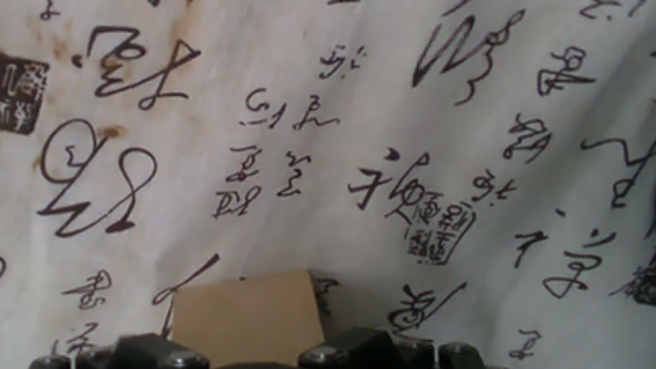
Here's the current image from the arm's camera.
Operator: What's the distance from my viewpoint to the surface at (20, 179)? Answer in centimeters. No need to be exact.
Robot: Looks like 27 cm.
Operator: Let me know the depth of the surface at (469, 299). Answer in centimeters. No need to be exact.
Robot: Estimated at 33 cm.
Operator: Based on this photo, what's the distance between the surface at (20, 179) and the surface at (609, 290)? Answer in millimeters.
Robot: Estimated: 250 mm.
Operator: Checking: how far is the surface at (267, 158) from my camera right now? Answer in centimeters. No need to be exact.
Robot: I'd say 28 cm.
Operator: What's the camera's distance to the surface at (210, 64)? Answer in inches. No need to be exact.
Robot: It's 10 in away.
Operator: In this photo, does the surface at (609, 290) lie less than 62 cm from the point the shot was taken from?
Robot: Yes.
